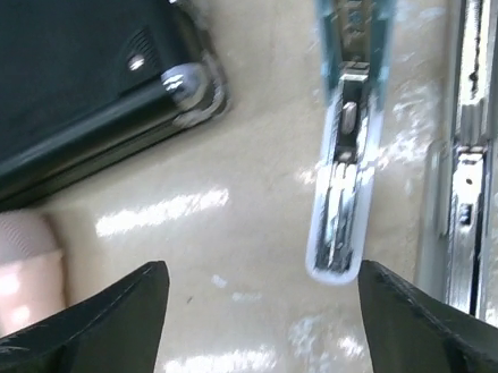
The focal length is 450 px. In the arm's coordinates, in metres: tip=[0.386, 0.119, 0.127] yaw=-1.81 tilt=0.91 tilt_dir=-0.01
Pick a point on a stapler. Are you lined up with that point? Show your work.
Stapler: pixel (332, 249)
Going straight down, the gripper lands at: (314, 249)
Offset right in the picture ≈ 0.010 m
Offset up in the picture ≈ -0.001 m
Picture right, in the arm's axes = (cos(yaw), sin(yaw)) = (cos(-1.81), sin(-1.81)) = (-0.237, -0.972)
Picture up, in the arm's axes = (-sin(yaw), cos(yaw)) = (0.972, -0.237)
Move = offset right · picture right + offset up · picture up = 0.010 · (-0.237, -0.972) + (-0.001) · (0.972, -0.237) = (-0.003, -0.009) m
Target = tip + move = (0.386, 0.119) + (-0.003, -0.009) = (0.383, 0.110) m
Distance to move = √((-0.003)² + (-0.009)²) = 0.009 m
Lined up (within 0.02 m)? 0.009 < 0.02, so yes
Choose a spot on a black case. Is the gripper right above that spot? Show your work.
Black case: pixel (50, 57)
Going straight down, the gripper lands at: (314, 249)
Offset right in the picture ≈ -0.117 m
Offset up in the picture ≈ 0.096 m
Picture right, in the arm's axes = (cos(yaw), sin(yaw)) = (cos(-1.81), sin(-1.81)) = (-0.237, -0.972)
Picture up, in the arm's axes = (-sin(yaw), cos(yaw)) = (0.972, -0.237)
Move = offset right · picture right + offset up · picture up = -0.117 · (-0.237, -0.972) + 0.096 · (0.972, -0.237) = (0.121, 0.091) m
Target = tip + move = (0.386, 0.119) + (0.121, 0.091) = (0.507, 0.210) m
Distance to move = √(0.121² + 0.091²) = 0.151 m
Lined up (within 0.02 m)? 0.151 ≥ 0.02, so no
